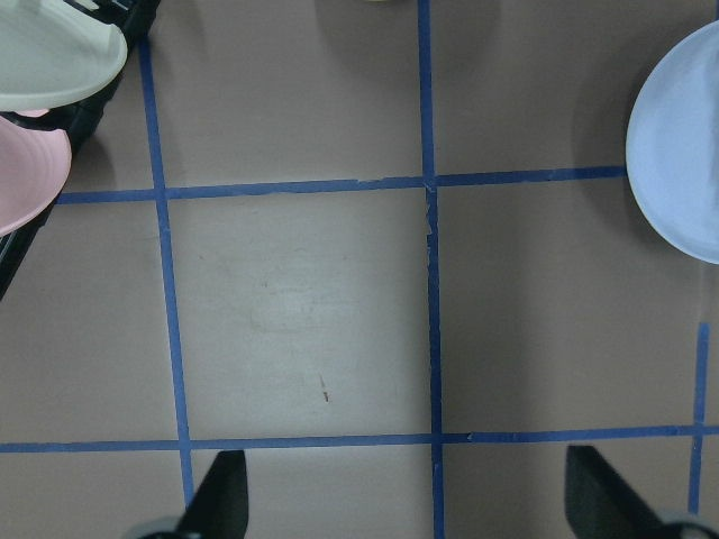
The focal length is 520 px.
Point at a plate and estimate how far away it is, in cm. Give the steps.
Position in the image: (672, 134)
Edges: (672, 48), (672, 244)
Span in the image = 244 - 48 = 196 px
Real span ≈ 15.8 cm
Depth = focal length · real span / span in the image = 520 · 15.8 / 196 = 41.9 cm
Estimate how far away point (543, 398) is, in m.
0.483
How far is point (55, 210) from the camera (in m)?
0.472
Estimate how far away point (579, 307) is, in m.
0.469
